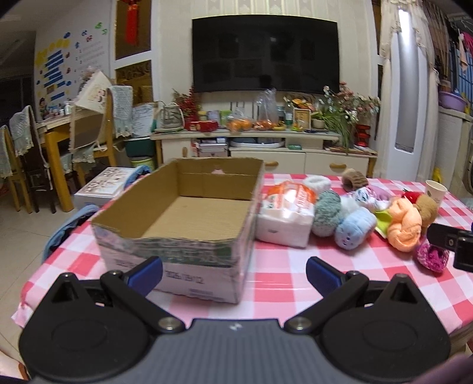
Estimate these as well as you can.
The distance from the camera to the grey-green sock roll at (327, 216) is 334 mm.
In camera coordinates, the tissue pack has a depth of 343 mm.
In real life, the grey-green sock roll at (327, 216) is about 81 mm long.
